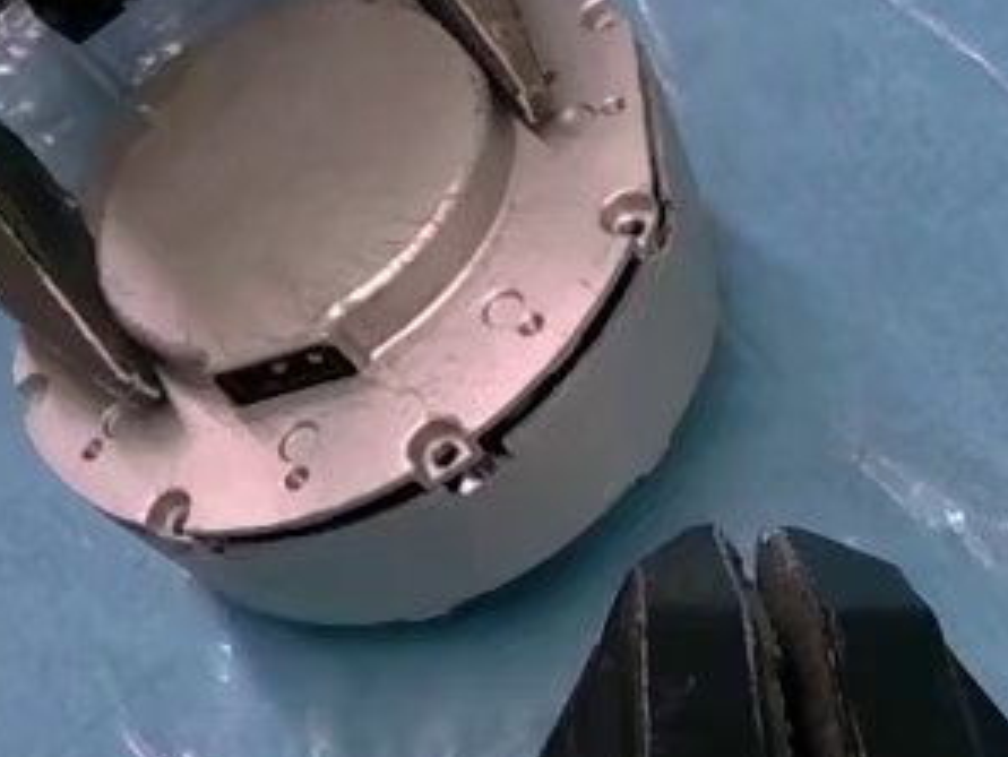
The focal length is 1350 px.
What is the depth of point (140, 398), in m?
0.163
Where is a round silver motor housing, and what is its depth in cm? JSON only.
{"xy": [425, 310], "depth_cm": 15.7}
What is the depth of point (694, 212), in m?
0.167
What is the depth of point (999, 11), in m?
0.207
